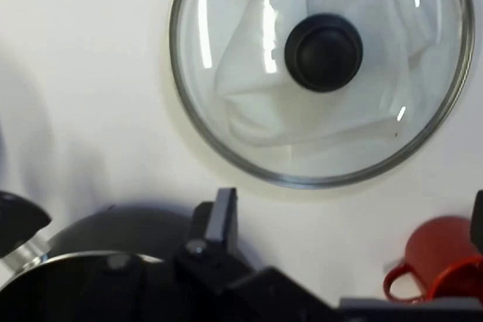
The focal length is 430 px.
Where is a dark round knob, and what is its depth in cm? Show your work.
Pixel: (325, 43)
Edge pixels: (285, 53), (362, 53)
Size in the image = 362 - 285 = 77 px
Physical size ≈ 6.1 cm
Distance from the camera = focal length · physical size / size in the image = 430 · 6.1 / 77 = 34.1 cm
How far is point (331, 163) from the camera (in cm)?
39.7
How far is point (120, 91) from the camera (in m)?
0.388
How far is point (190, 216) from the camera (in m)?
0.424
